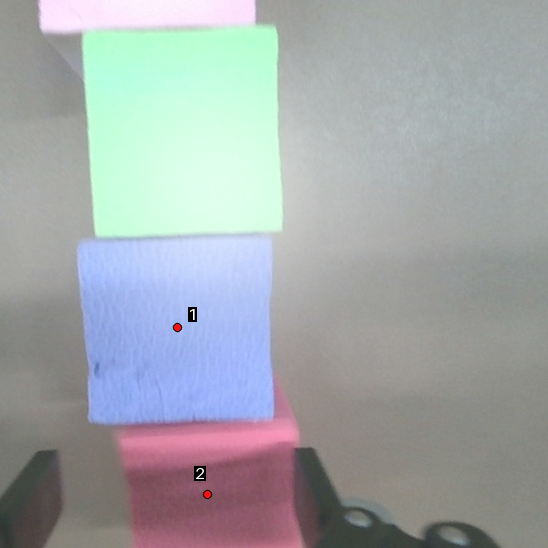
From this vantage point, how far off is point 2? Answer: 15.1 centimeters.
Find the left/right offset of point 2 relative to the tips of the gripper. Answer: 1.0 centimeters to the right.
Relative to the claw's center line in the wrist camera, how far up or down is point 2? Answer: 0.5 centimeters down.
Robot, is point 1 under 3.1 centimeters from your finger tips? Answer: No.
